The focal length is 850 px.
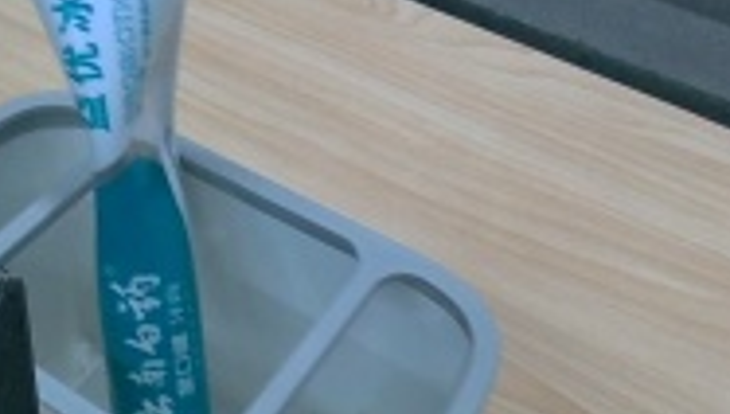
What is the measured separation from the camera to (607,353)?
0.324 m

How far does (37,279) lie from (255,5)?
0.272 metres

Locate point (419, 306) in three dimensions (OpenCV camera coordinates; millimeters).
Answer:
(13, 24, 202)

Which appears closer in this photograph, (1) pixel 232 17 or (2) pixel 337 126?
(2) pixel 337 126

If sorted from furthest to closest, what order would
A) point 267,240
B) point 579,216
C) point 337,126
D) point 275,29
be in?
point 275,29 → point 337,126 → point 579,216 → point 267,240

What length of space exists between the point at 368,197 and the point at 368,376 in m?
0.149

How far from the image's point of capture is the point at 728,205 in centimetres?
38.2

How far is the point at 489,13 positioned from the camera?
146.1 cm

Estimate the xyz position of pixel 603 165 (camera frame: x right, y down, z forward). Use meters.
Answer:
(0.108, -0.018, 0.393)

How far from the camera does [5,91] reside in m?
0.397

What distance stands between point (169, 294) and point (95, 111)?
5.2 cm

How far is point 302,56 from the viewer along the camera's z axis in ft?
1.407

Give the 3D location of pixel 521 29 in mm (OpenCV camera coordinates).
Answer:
(258, -293, 1440)

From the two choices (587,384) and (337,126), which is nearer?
(587,384)

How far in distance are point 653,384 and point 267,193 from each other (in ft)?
0.594

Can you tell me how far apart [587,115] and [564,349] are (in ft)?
0.452

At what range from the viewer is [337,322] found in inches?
7.33

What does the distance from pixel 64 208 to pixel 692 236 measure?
0.267 meters

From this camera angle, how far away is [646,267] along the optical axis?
354mm

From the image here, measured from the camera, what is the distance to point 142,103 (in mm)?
184

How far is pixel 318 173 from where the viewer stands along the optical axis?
0.376 metres

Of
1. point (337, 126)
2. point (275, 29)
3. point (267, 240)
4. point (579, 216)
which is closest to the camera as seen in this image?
point (267, 240)

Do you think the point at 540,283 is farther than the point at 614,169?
No
